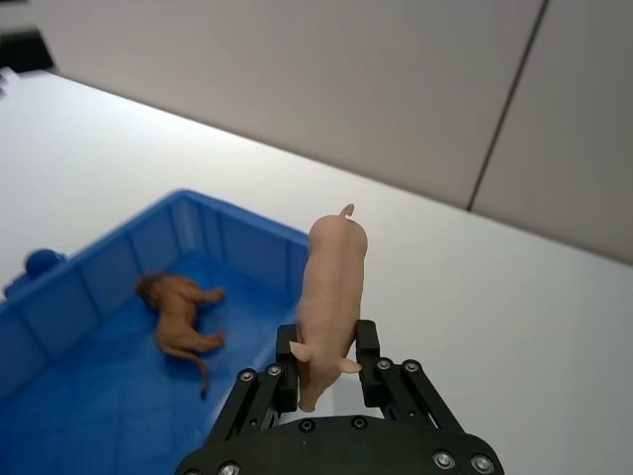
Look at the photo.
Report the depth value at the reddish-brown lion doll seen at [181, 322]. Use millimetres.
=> approx. 302 mm
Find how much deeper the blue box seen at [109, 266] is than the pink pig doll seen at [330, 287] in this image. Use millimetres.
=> approx. 147 mm
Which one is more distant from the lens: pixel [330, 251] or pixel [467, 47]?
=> pixel [467, 47]
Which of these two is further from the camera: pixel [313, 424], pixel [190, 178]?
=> pixel [190, 178]
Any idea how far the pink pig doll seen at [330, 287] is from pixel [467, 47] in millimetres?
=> approx. 350 mm
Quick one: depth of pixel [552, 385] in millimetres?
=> approx. 311 mm
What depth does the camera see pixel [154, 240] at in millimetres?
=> approx. 352 mm
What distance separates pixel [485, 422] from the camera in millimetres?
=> approx. 286 mm
